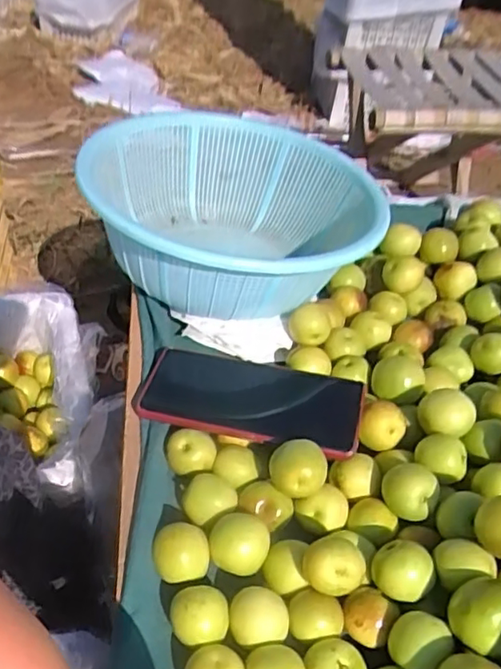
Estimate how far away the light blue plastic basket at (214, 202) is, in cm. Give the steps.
Opposite edges: (76, 182), (389, 226)
Physical size ≈ 28.8 cm
Size in pixels = √((389 - 76)² + (226 - 182)²) = 316 px
Focal length ≈ 600 px
Depth = focal length × physical size / size in pixels = 600 × 28.8 / 316 = 54.7 cm
